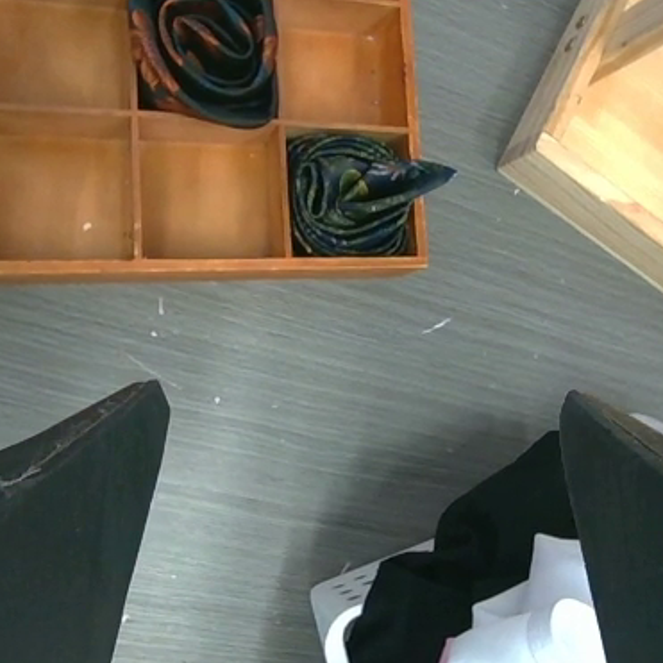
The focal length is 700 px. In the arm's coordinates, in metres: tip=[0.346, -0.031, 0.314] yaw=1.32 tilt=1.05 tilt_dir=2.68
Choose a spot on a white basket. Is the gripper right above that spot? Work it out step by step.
White basket: pixel (338, 597)
Where the gripper would land: (192, 406)
Error right in the image ≈ 0.084 m
Error up in the image ≈ -0.110 m
Image right, in the arm's axes = (cos(yaw), sin(yaw)) = (cos(1.32), sin(1.32)) = (0.248, 0.969)
Image up, in the arm's axes = (-sin(yaw), cos(yaw)) = (-0.969, 0.248)
Move = error right × image right + error up × image up = 0.084 × (0.248, 0.969) + (-0.110) × (-0.969, 0.248) = (0.127, 0.054) m
Target = tip + move = (0.346, -0.031) + (0.127, 0.054) = (0.473, 0.023) m
Length of the move = √(0.127² + 0.054²) = 0.138 m
Lined up (within 0.02 m)? 0.138 ≥ 0.02, so no
